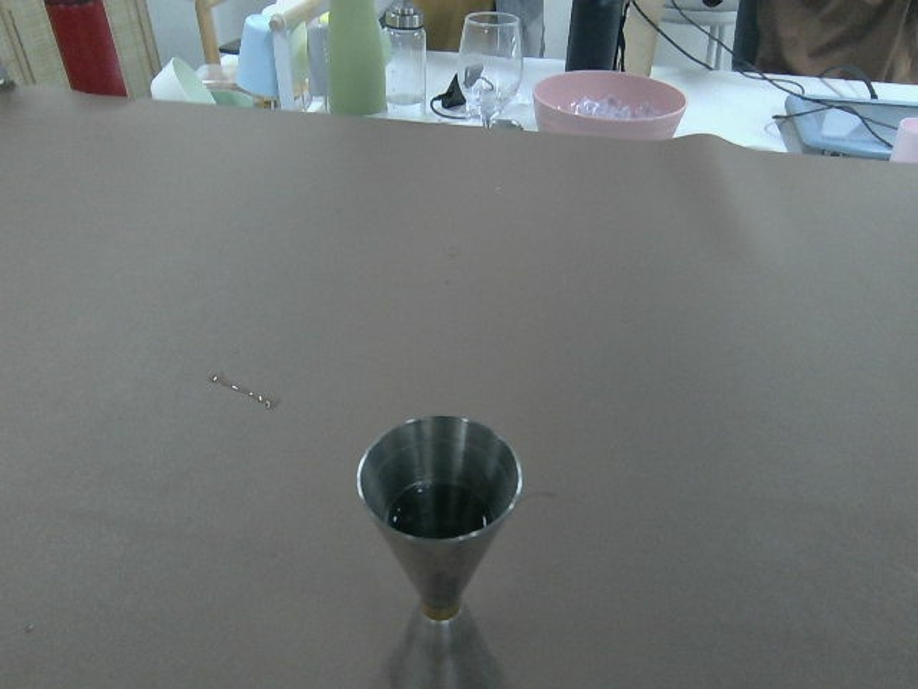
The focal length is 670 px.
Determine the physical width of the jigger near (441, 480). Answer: I'd put it at 4.4 cm.
